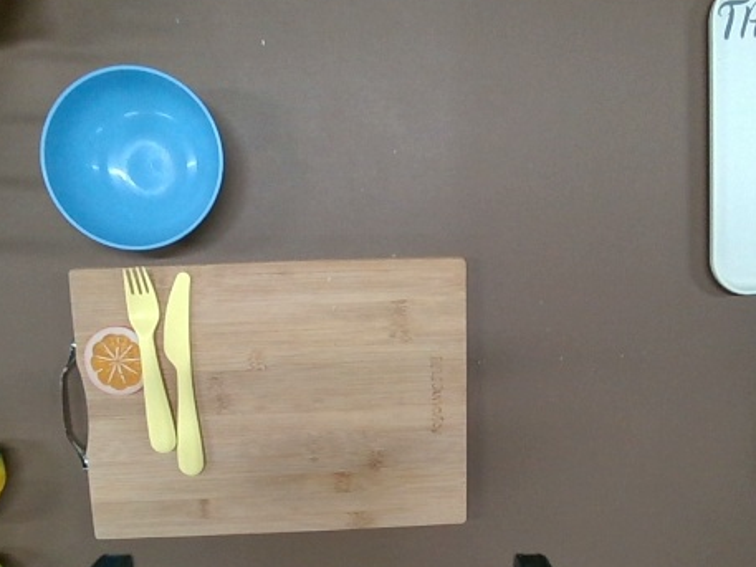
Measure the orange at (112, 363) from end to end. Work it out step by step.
Actual size ≈ 5.6 cm
Opposite edges: (112, 328), (112, 394)
Size in pixels = 394 - 328 = 66 px
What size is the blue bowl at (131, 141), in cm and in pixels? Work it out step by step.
Actual size ≈ 13.4 cm
Opposite edges: (131, 66), (131, 248)
Size in pixels = 248 - 66 = 182 px
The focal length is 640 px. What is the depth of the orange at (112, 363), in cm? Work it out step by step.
Distance = focal length × actual size / size in pixels = 640 × 5.6 / 66 = 54.3 cm
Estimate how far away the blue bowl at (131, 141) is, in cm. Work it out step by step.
Distance = focal length × actual size / size in pixels = 640 × 13.4 / 182 = 47.1 cm
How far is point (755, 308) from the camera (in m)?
0.568
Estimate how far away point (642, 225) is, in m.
0.553
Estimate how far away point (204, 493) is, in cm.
55.6
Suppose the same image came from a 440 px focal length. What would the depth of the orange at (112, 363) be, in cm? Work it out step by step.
Distance = focal length × actual size / size in pixels = 440 × 5.6 / 66 = 37.3 cm
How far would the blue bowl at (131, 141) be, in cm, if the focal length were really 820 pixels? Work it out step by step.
Distance = focal length × actual size / size in pixels = 820 × 13.4 / 182 = 60.4 cm
